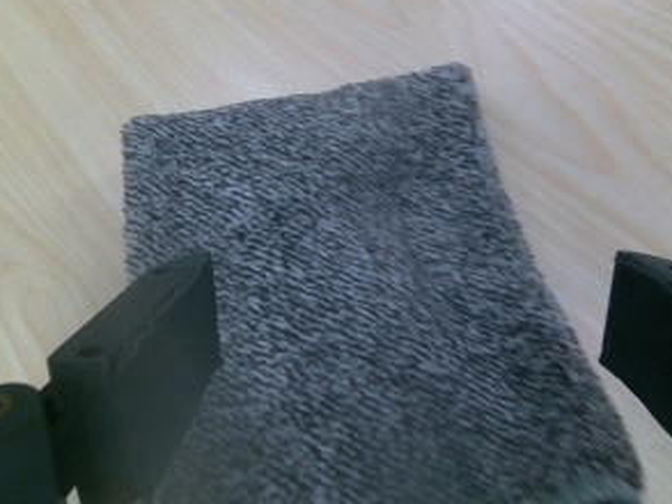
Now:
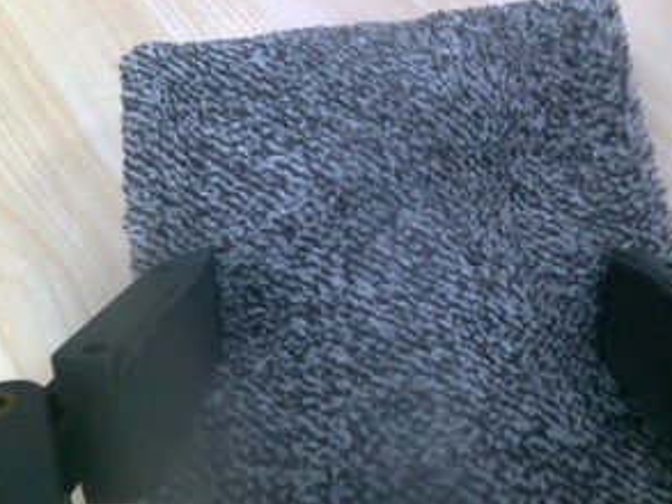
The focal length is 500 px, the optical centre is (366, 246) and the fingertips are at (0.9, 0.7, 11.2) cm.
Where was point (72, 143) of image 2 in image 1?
[83, 190]
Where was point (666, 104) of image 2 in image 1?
[523, 137]
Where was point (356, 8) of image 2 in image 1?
[294, 79]
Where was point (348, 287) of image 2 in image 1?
[286, 272]
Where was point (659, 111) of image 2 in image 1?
[517, 142]
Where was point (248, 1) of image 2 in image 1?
[214, 78]
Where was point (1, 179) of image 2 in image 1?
[30, 220]
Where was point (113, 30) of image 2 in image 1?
[112, 106]
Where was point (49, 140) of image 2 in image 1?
[65, 189]
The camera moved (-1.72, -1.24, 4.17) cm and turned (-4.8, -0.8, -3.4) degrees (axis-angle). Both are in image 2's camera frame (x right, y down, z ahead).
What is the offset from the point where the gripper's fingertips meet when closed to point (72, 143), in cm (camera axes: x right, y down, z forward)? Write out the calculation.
In image 1: (83, 190)
Lens distortion: small
Without the rotation = (83, 190) rotated by (4.8, 0.8, 3.4) degrees = (93, 131)
Disparity in x = 93 - 72 = 21 px
Pixels from centre = 93 - 366 = -273 px
Depth = (focal length · move right - pixels from centre · move ahead) / disparity = (500 · (-1.72) - (-273) · 4.17) / 21 = (-860 - (-1138.41)) / 21 = 278.41 / 21 = 13.3 cm
Right of the camera = (x - centre x) · depth / focal length = (72 - 366) · 13.3 / 500 = -7.8 cm
Down from the camera = (y - centre y) · depth / focal length = (143 - 246) · 13.3 / 500 = -2.7 cm
Offset = (right, down, depth) - fingertips = (-7.8, -2.7, 13.3) - (0.9, 0.7, 11.2) = (-8.7, -3.4, 2.1) cm
Is that point where the fingertips would close? no
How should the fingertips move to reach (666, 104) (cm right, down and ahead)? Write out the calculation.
In image 1: (523, 137)
Lens distortion: small
Without the rotation = (523, 137) rotated by (4.8, 0.8, 3.4) degrees = (542, 102)
Disparity in x = 542 - 666 = -124 px
Pixels from centre = 542 - 366 = 176 px
Depth = (focal length · move right - pixels from centre · move ahead) / disparity = (500 · (-1.72) - 176 · 4.17) / (-124) = (-860 - 733.92) / (-124) = -1593.92 / (-124) = 12.9 cm
Right of the camera = (x - centre x) · depth / focal length = (666 - 366) · 12.9 / 500 = 7.7 cm
Down from the camera = (y - centre y) · depth / focal length = (104 - 246) · 12.9 / 500 = -3.7 cm
Offset = (right, down, depth) - fingertips = (7.7, -3.7, 12.9) - (0.9, 0.7, 11.2) = (6.8, -4.4, 1.7) cm
Is that point where the fingertips would close? no
